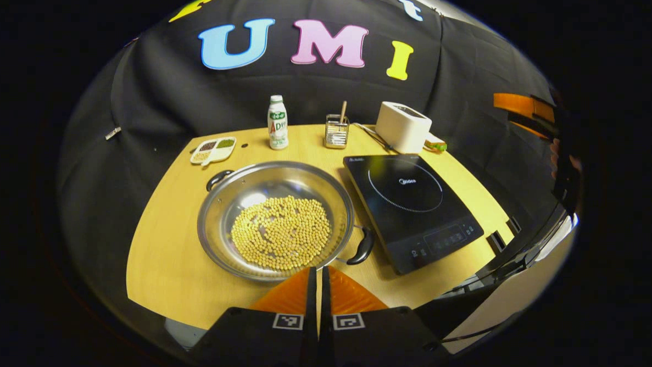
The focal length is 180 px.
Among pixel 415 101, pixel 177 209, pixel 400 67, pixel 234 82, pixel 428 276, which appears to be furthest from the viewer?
pixel 415 101

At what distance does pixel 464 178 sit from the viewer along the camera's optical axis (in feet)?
1.642

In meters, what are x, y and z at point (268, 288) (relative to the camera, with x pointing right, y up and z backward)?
(-0.089, -0.191, -0.223)

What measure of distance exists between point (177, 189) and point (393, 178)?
59.1 cm

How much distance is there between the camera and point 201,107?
1.839ft

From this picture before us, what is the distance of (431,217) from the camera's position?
0.316m

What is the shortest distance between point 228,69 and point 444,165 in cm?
95.3

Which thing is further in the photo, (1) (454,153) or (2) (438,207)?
(1) (454,153)

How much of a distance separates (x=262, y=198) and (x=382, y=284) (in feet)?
1.024

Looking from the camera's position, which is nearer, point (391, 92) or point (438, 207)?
point (438, 207)

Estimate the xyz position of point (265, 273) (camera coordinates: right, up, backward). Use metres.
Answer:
(-0.096, -0.163, -0.235)

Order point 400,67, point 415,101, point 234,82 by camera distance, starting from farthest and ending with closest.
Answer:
point 415,101 → point 400,67 → point 234,82

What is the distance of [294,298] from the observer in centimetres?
8.5

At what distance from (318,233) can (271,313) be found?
0.256 m

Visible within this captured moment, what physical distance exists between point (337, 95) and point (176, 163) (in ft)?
2.483

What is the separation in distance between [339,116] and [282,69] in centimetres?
35.0

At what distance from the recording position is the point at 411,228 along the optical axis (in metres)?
0.296

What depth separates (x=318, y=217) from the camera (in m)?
0.345

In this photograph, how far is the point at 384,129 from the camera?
25.80 inches

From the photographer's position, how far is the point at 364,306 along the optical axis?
0.074 m

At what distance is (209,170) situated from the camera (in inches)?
17.93

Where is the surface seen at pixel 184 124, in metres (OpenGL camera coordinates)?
(-0.643, 0.317, -0.569)

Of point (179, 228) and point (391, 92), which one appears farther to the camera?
point (391, 92)
